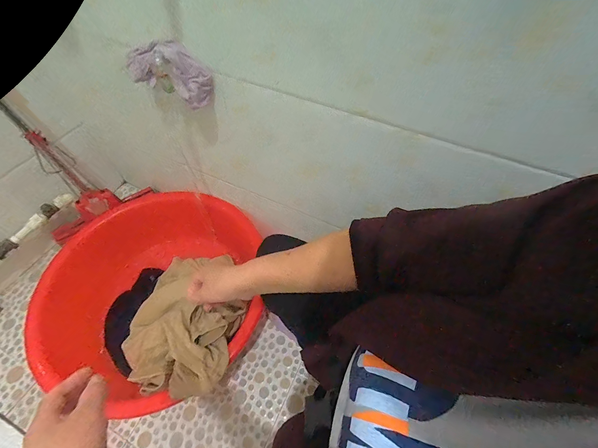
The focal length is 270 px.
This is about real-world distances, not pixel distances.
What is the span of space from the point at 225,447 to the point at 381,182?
695mm

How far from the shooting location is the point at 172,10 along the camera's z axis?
1.355 ft

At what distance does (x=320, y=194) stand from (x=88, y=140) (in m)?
0.780

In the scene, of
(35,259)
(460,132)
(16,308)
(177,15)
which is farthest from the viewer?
(35,259)

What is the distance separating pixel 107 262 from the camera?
2.516 ft

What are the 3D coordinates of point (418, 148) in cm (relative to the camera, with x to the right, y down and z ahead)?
(17.6, -11.1, 40.1)

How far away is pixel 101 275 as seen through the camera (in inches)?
29.73

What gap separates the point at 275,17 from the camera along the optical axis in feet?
1.170

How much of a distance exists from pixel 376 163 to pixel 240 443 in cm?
69.9

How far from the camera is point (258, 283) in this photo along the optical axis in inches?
14.38

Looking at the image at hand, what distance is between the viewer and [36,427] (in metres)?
0.242

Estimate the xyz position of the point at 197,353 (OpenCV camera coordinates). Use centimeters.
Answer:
(-20.5, 26.3, 55.0)

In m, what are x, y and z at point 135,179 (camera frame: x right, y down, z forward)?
(-0.612, -0.166, 1.016)

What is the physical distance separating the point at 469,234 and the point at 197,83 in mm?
467

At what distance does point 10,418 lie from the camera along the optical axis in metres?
0.650

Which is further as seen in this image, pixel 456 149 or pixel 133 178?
pixel 133 178

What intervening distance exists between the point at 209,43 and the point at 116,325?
29.97 inches

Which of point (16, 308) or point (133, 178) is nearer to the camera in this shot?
point (16, 308)

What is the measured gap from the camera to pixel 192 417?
0.667 meters

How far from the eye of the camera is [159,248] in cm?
83.4

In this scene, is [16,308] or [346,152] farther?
[16,308]

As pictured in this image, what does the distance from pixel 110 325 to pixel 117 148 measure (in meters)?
0.548

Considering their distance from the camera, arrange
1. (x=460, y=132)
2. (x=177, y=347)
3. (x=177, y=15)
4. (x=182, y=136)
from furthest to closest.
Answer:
(x=182, y=136) > (x=177, y=347) > (x=177, y=15) > (x=460, y=132)
